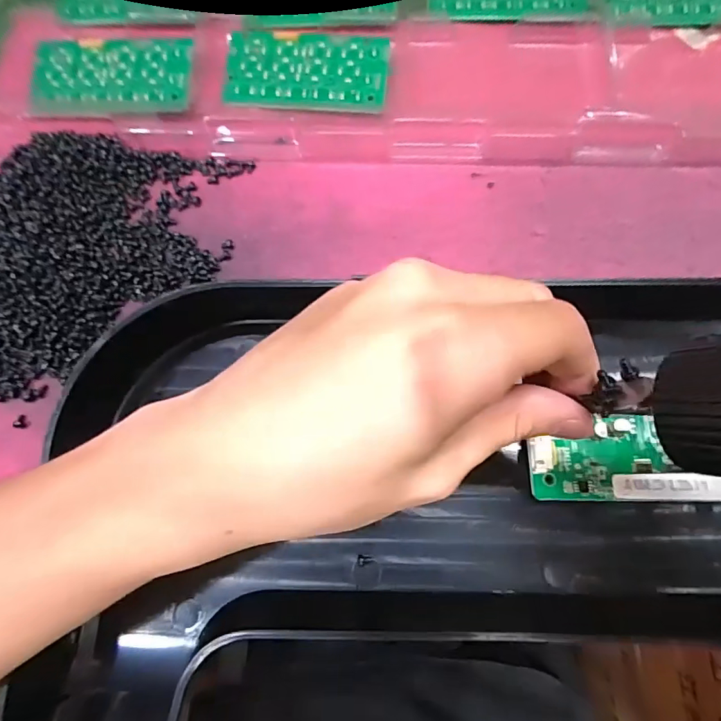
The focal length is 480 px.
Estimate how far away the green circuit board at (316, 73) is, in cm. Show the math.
Edges: (225, 66), (389, 76)
True size ~ 9.4 cm
Size in pixels = sqrt((389 - 225)**2 + (76 - 66)**2) = 164 px
Distance = focal length * true size / size in pixels = 480 * 9.4 / 164 = 27.5 cm
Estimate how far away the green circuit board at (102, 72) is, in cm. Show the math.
Edges: (30, 78), (191, 76)
True size ~ 9.2 cm
Size in pixels = sqrt((191 - 30)**2 + (78 - 76)**2) = 161 px
Distance = focal length * true size / size in pixels = 480 * 9.2 / 161 = 27.4 cm
